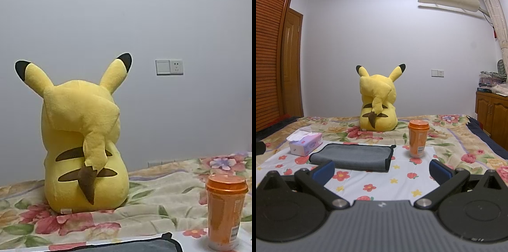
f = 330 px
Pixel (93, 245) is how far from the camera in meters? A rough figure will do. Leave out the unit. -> 0.6
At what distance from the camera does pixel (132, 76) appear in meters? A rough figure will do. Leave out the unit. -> 1.9
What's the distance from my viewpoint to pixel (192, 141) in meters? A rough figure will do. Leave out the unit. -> 2.0
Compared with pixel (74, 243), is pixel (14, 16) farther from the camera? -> Yes
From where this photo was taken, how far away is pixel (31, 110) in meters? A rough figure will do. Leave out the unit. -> 1.8
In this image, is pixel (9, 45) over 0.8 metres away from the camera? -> Yes
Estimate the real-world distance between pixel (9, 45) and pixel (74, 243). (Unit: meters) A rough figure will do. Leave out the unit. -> 1.4
